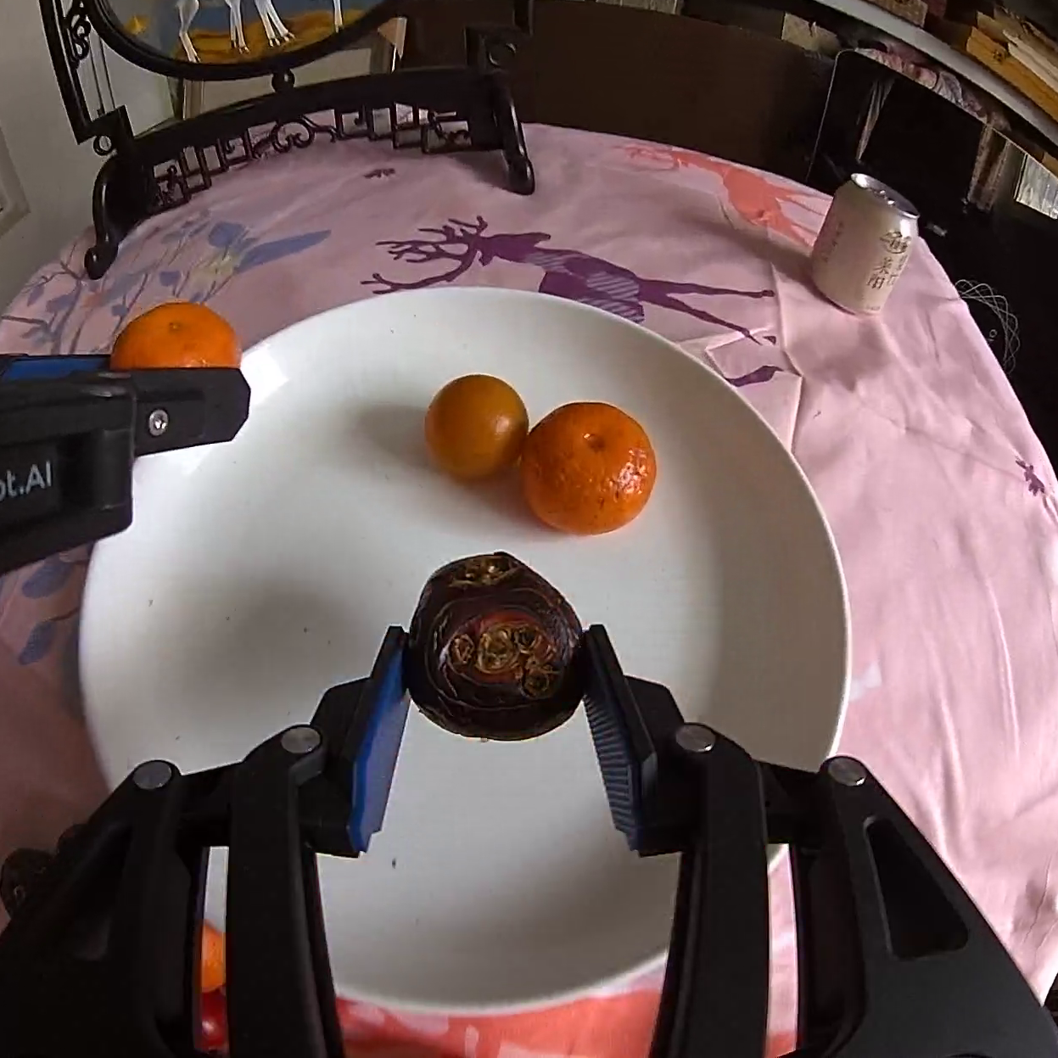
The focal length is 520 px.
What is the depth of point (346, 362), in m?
0.21
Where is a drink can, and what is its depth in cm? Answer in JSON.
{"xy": [868, 236], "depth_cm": 23.3}
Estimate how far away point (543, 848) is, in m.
0.13
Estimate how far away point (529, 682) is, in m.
0.10
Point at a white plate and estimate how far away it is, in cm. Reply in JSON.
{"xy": [269, 557], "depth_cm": 17.5}
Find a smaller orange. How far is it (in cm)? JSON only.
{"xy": [175, 336], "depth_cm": 10.6}
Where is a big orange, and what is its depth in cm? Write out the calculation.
Location: (590, 466)
Edges: (521, 468), (656, 468)
Span in pixels = 656 - 521 = 135 px
True span ≈ 4.4 cm
Depth = focal length · true span / span in pixels = 520 · 4.4 / 135 = 16.9 cm
